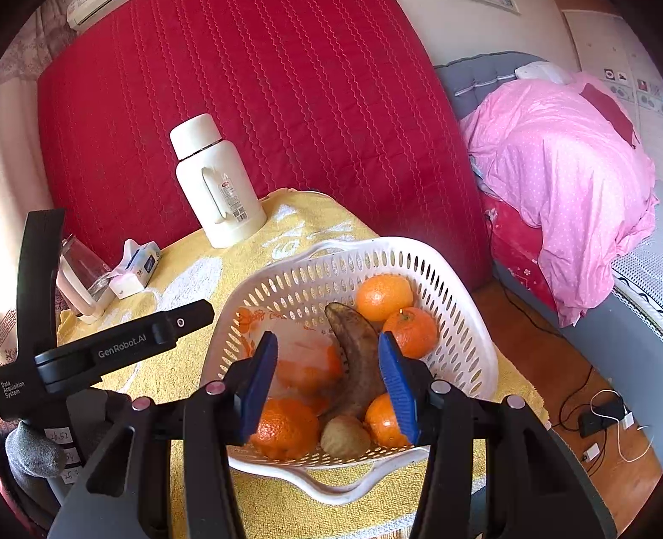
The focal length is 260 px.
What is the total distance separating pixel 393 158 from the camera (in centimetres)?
86.9

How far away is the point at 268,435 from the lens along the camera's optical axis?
112 millimetres

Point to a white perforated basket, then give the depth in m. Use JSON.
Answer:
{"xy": [464, 343], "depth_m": 0.134}

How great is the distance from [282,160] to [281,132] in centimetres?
10.4

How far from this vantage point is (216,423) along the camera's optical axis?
61mm

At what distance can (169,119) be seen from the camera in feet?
2.250

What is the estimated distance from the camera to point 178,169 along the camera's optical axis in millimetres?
390

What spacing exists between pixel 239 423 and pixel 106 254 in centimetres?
112.2

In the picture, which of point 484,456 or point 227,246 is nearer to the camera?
point 484,456

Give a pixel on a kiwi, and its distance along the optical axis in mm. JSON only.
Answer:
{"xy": [344, 438], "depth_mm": 114}

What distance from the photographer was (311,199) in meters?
0.525

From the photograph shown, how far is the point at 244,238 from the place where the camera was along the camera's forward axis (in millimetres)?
460

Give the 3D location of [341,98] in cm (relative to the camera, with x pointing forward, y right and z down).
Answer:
(78.7, 4.1, -60.9)

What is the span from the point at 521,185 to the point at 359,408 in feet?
3.403

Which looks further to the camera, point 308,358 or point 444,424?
point 308,358

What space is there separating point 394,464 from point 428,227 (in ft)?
3.228

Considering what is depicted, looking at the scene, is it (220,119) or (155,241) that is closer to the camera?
(220,119)

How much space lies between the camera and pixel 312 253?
0.220m

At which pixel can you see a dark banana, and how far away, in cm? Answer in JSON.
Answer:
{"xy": [358, 356], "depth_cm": 17.6}

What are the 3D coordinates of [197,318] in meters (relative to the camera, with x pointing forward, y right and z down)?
(0.157, -0.090, 0.033)
